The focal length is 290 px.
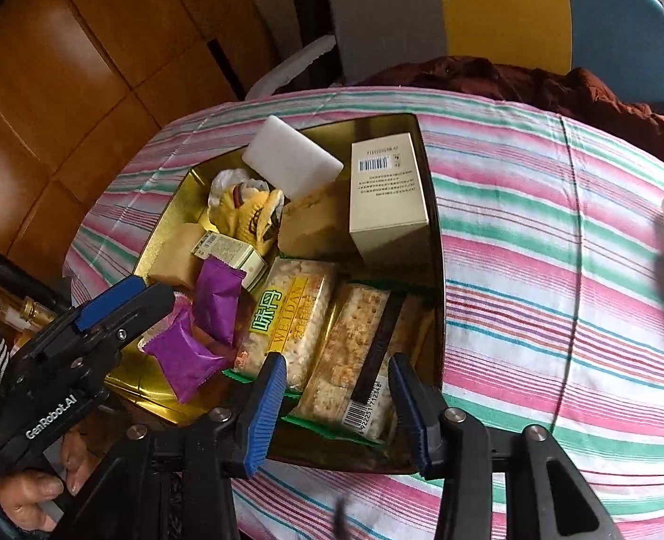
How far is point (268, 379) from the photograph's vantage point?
9.6 cm

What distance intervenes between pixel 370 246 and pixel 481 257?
88 millimetres

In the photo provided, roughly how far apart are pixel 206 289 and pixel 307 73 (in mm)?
919

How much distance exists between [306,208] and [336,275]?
6.5cm

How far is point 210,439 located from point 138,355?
23.7cm

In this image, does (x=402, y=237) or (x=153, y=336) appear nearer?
(x=402, y=237)

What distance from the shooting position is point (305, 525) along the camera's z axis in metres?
0.13

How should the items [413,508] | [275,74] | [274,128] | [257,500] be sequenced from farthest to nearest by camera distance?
1. [275,74]
2. [274,128]
3. [257,500]
4. [413,508]

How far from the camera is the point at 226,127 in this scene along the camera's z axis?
18.93 inches

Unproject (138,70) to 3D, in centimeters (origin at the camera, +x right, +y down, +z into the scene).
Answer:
(-65.8, -68.8, 63.6)

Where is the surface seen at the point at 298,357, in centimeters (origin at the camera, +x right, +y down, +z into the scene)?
(-2.1, 5.5, 17.5)

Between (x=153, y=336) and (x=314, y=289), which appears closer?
(x=314, y=289)

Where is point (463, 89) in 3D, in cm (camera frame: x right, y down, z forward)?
(25.8, -36.2, 44.7)

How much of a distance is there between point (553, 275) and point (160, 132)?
0.93 metres

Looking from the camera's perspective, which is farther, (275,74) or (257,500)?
(275,74)

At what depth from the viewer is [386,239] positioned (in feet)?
0.60

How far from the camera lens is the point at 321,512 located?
13.7 centimetres

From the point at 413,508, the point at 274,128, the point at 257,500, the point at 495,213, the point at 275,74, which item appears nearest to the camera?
the point at 413,508

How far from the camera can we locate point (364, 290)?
185 mm

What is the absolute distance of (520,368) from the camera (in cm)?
15.0

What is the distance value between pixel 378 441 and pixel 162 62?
1197mm

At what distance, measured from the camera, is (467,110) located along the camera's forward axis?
0.987ft

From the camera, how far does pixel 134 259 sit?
354 mm
